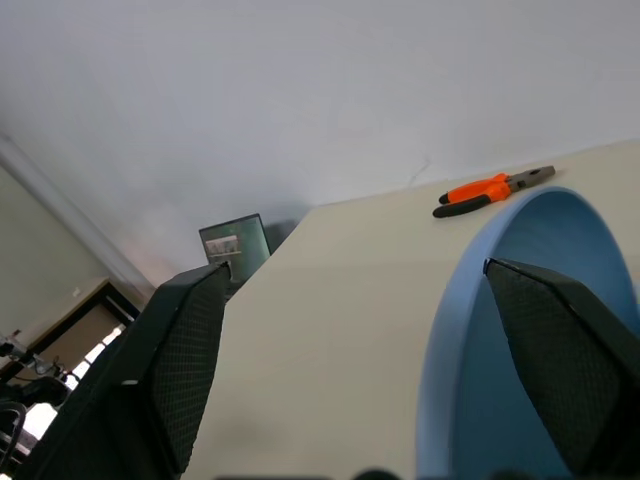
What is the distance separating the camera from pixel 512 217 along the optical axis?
5.73 inches

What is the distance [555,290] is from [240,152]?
0.842 metres

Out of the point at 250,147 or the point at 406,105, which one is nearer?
the point at 406,105

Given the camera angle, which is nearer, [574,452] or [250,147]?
[574,452]

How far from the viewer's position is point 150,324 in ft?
0.223

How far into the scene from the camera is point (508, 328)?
0.095 metres

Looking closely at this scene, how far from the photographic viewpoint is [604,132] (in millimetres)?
443

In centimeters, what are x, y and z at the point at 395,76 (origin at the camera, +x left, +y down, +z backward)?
(-11.3, -22.9, -54.8)

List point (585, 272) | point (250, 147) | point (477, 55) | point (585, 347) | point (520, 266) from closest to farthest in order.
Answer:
1. point (585, 347)
2. point (520, 266)
3. point (585, 272)
4. point (477, 55)
5. point (250, 147)

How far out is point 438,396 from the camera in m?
0.102

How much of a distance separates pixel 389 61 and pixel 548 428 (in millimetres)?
543

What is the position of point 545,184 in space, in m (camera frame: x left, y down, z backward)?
(-0.269, -0.066, -0.457)

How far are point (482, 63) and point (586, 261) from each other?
387mm

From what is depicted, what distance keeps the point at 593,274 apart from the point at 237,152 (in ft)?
2.589

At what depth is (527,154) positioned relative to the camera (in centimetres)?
51.3

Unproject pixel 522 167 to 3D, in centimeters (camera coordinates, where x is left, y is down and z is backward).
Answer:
(-27.4, -9.7, -51.8)

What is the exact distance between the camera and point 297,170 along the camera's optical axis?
0.803m

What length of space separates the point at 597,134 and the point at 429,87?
0.207m

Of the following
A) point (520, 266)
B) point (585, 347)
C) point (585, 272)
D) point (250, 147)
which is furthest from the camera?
point (250, 147)

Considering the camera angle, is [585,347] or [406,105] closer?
[585,347]

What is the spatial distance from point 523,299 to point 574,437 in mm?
28

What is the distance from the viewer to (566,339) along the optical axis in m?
0.073

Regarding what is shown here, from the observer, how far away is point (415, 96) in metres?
0.551
